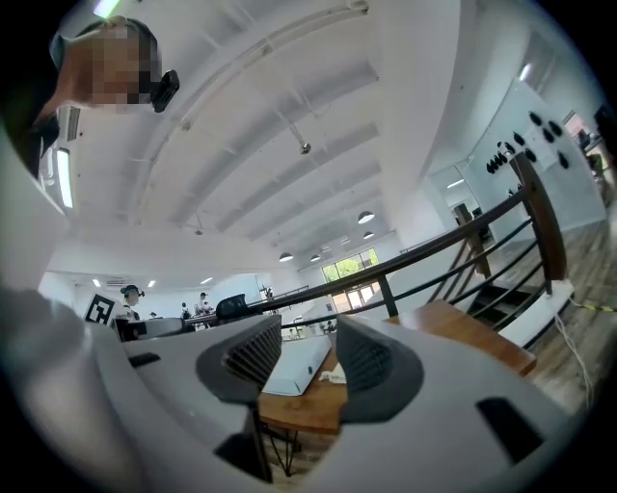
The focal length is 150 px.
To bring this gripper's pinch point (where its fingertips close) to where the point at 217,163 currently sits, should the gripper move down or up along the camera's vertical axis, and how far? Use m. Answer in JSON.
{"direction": "up", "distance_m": 1.680}

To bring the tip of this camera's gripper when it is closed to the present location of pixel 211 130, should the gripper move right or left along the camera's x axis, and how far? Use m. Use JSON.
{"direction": "left", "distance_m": 1.582}

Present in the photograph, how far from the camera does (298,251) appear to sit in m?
6.643

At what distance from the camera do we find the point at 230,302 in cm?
112.5

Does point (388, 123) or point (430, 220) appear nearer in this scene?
point (388, 123)

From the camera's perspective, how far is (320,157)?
3.319 meters

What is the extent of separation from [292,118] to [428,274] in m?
3.370

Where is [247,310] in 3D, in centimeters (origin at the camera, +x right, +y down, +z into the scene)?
(-48.6, 54.6, 107.2)

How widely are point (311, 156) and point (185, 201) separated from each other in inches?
129.58

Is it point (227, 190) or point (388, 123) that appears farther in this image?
point (227, 190)

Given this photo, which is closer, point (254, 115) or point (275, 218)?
point (254, 115)

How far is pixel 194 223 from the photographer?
3.718m

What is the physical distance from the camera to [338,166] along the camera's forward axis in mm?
3737

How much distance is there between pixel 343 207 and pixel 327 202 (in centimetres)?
100.2

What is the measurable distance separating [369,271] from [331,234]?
5615 millimetres

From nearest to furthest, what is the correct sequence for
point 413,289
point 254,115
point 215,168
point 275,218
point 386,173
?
point 413,289 < point 254,115 < point 215,168 < point 386,173 < point 275,218

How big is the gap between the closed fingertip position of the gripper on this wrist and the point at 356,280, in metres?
0.882

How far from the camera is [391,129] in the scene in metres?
2.281

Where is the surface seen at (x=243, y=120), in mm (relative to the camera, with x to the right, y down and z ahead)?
(-1072, -2067, 1900)

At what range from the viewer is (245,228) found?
523.3 centimetres

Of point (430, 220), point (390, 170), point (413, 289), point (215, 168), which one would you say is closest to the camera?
point (413, 289)

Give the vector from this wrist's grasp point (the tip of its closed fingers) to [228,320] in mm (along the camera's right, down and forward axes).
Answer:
(-663, 599, 955)

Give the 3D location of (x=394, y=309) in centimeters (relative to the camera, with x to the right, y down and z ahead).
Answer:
(54.4, 41.2, 77.9)

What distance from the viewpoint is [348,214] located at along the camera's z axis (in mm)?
6034

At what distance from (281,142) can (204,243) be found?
12.838 feet

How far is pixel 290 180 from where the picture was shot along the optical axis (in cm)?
362.8

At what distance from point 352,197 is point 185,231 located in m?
5.851
